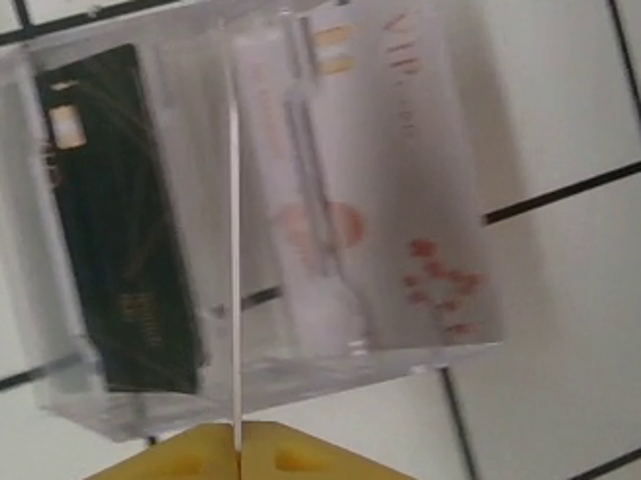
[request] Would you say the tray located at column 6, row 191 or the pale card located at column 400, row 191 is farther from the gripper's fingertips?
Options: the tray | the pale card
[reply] the tray
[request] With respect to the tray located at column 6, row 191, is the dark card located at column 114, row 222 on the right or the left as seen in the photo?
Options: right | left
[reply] right
